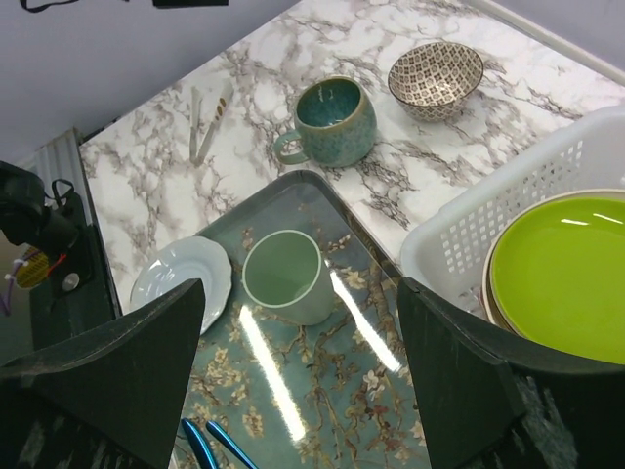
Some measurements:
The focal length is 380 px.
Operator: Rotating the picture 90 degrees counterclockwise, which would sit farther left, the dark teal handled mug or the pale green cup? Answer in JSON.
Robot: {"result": "the dark teal handled mug"}
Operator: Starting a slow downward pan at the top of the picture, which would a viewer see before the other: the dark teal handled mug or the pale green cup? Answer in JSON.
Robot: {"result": "the dark teal handled mug"}
